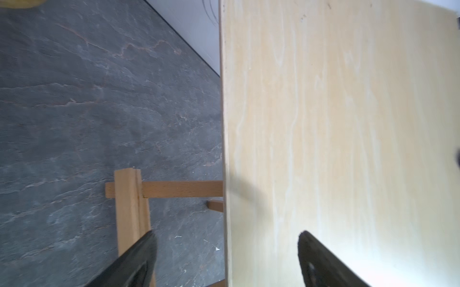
Along the gripper's pointing direction, would the large pale plywood board located at (x=341, y=75) lie beyond a 200 mm advance? -> no
Need to know: does aligning with the large pale plywood board located at (x=341, y=75) require a leftward move of the jaws? -> no
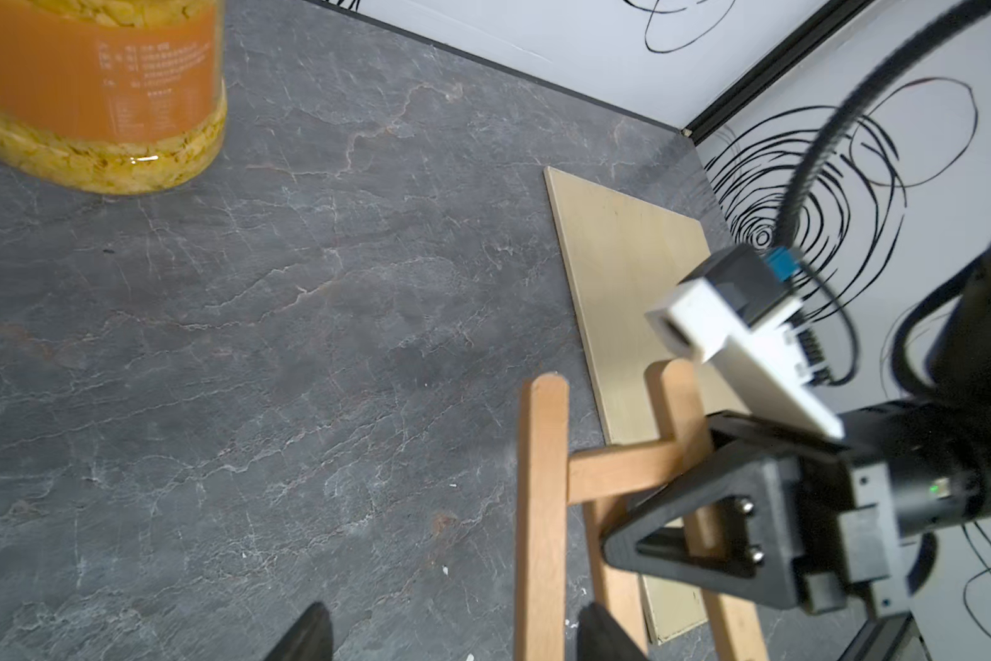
Along the gripper's pointing direction, would the easel lie beyond a 200 mm advance? -> no
Need to know: does aligning with the easel require a leftward move of the jaws? -> no
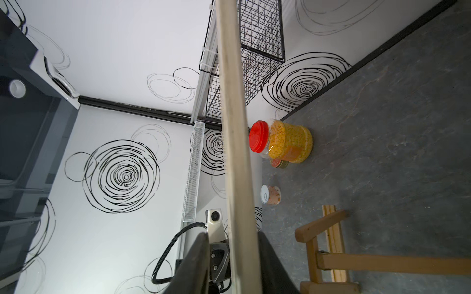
Along the gripper's pointing direction, would the easel lie beyond a 200 mm advance? -> no
Need to know: does aligning with the easel require a leftward move of the jaws? -> no
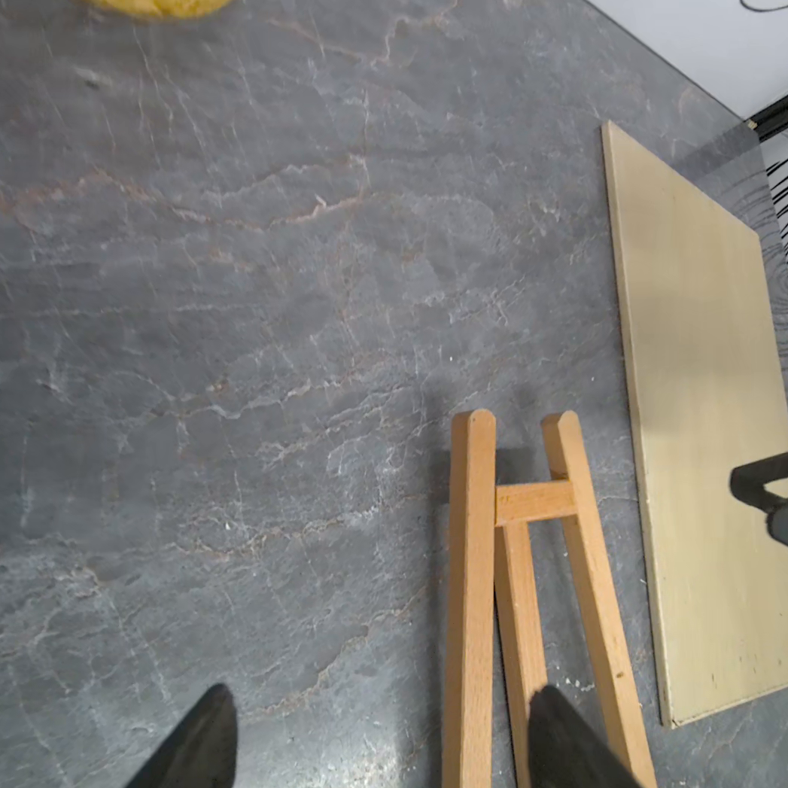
Along the gripper's pointing direction, would the large pale plywood board located at (x=738, y=625) lie beyond a 600 mm advance? -> no
Need to know: does aligning with the large pale plywood board located at (x=738, y=625) require a leftward move of the jaws? -> no
